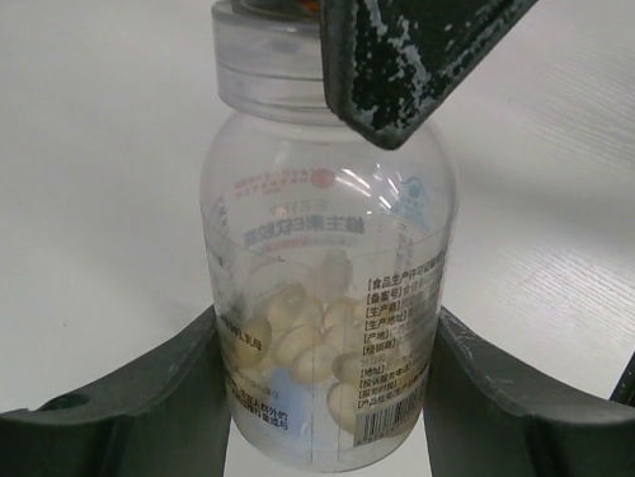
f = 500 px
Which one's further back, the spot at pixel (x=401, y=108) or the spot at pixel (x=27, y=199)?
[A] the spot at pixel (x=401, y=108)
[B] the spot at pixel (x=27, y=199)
B
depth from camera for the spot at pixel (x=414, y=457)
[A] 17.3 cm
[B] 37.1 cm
B
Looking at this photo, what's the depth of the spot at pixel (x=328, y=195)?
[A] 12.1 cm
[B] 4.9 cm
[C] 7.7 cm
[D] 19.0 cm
C
